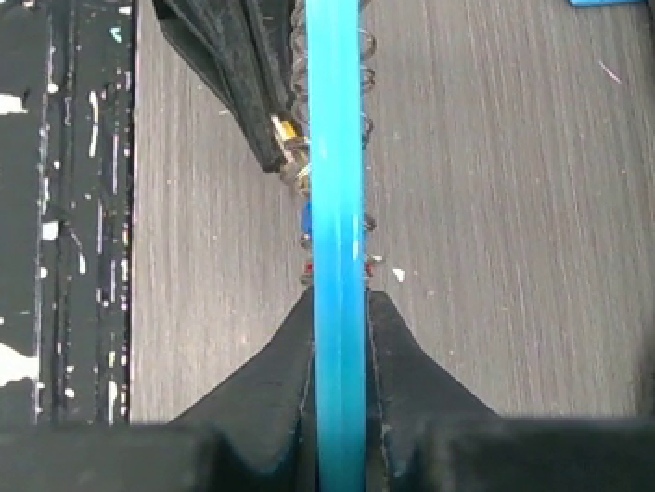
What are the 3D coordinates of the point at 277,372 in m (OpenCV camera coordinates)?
(-0.007, 0.017, 0.099)

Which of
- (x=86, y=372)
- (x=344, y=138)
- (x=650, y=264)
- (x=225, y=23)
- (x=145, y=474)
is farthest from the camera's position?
(x=650, y=264)

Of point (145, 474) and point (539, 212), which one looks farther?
point (539, 212)

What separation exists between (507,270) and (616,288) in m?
0.086

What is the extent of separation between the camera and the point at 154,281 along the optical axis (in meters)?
0.525

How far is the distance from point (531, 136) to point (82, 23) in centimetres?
35.6

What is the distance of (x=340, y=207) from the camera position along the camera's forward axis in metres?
0.072

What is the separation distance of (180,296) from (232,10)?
327 millimetres

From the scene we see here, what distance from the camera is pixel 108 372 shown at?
513 millimetres

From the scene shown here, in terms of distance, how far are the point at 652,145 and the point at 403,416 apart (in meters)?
0.554

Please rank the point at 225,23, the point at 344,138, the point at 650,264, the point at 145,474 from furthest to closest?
the point at 650,264, the point at 225,23, the point at 344,138, the point at 145,474

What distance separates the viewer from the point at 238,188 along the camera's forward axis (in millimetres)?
540

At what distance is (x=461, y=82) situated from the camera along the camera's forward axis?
0.566 meters

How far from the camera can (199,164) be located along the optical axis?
54.1 centimetres

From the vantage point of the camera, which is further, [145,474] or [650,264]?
[650,264]

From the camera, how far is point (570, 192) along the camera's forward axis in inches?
21.88

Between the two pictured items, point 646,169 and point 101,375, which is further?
point 646,169

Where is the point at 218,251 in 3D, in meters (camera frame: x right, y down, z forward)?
(-0.078, 0.004, 0.531)

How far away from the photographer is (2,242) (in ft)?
1.707

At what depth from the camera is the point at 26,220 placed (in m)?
0.524

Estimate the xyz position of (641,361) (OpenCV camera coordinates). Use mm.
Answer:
(234, 86, 537)

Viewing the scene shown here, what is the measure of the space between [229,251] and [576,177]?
272mm

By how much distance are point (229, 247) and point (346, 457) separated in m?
0.460
